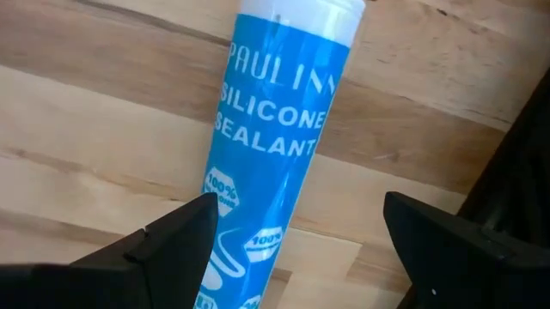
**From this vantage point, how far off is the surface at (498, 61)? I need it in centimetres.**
approximately 15.0 cm

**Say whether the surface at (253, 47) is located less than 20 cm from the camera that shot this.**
yes

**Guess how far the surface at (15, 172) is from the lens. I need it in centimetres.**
approximately 16.2 cm

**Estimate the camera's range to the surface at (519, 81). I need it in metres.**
approximately 0.154 m

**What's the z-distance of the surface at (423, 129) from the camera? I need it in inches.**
approximately 6.4 in

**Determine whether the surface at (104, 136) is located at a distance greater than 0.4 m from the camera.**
no

